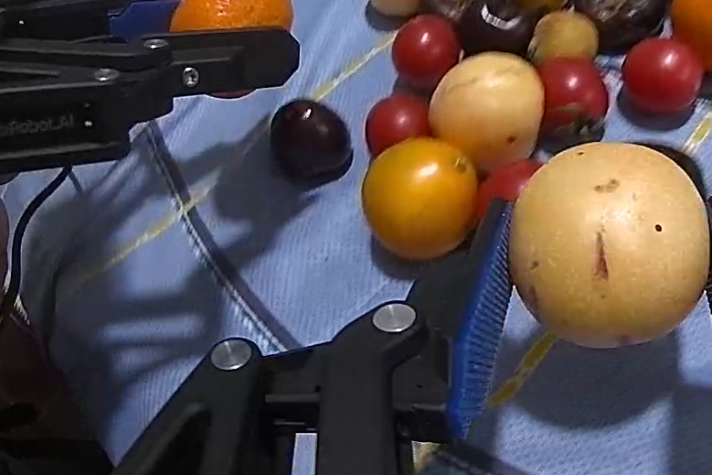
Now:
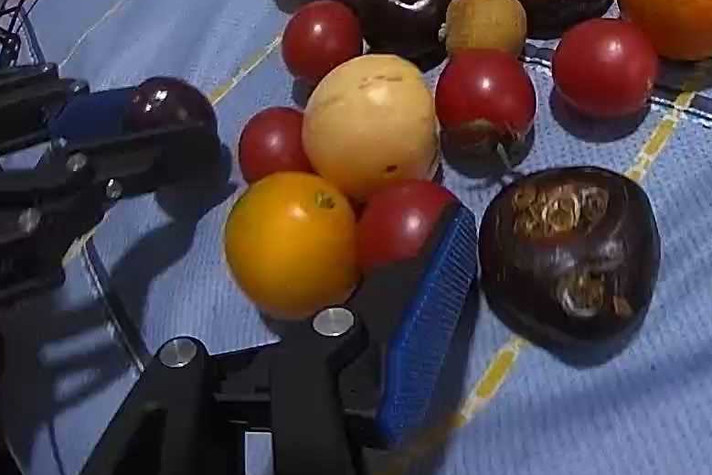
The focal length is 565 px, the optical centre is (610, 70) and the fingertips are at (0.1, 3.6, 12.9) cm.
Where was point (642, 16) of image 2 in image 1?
[689, 37]
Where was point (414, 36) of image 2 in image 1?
[507, 48]
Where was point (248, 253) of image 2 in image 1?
[384, 200]
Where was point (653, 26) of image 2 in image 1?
[699, 44]
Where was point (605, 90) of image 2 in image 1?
[663, 90]
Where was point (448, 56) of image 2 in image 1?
[537, 62]
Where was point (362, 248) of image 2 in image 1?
[479, 204]
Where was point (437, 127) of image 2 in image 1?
[542, 110]
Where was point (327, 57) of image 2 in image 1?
[431, 61]
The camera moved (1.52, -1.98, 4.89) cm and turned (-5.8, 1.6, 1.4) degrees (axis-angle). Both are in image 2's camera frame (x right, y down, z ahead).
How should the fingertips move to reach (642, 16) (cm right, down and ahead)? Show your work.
Match in image 1: (689, 37)
Lens distortion: small
With the camera's turn undone = (689, 37) rotated by (5.8, -1.6, -1.4) degrees = (672, -22)
Shift in y = -22 - 16 = -38 px
Pixels from centre = -22 - 70 = -92 px
Depth = (focal length × move down - pixels from centre × move ahead) / shift = (565 × (-1.98) - (-92) × 4.89) / (-38) = (-1118.7 - (-449.88)) / (-38) = -668.82 / (-38) = 17.6 cm
Right of the camera = (x - centre x) × depth / focal length = (642 - 610) × 17.6 / 565 = 1.0 cm
Down from the camera = (y - centre y) × depth / focal length = (16 - 70) × 17.6 / 565 = -1.7 cm
Offset = (right, down, depth) - fingertips = (1.0, -1.7, 17.6) - (0.1, 3.6, 12.9) = (0.9, -5.3, 4.7) cm
If I closed now, would that point be between the fingertips? no
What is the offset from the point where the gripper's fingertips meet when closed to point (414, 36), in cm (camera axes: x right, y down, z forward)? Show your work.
Match in image 1: (507, 48)
Lens distortion: too large to triangulate
Depth ≈ 17.7 cm
Right of the camera ≈ -6.4 cm
Down from the camera ≈ -1.1 cm
Offset = (right, down, depth) - fingertips = (-6.4, -1.1, 17.7) - (0.1, 3.6, 12.9) = (-6.5, -4.7, 4.8) cm
If I closed now, would that point be between the fingertips? no
